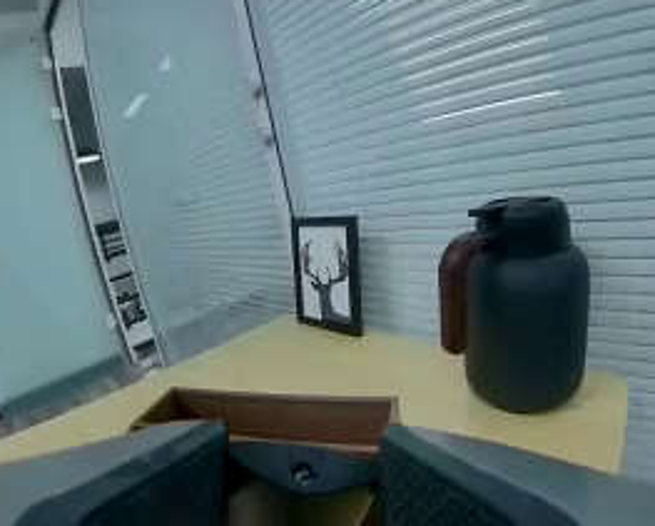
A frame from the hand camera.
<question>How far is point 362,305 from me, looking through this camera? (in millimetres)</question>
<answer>666</answer>
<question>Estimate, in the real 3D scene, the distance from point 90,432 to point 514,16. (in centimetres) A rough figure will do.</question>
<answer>75</answer>
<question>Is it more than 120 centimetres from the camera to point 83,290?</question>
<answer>Yes</answer>
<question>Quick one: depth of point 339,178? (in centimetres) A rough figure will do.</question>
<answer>62</answer>
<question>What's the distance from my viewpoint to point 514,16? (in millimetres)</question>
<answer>361</answer>
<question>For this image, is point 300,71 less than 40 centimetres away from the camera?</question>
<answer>No</answer>
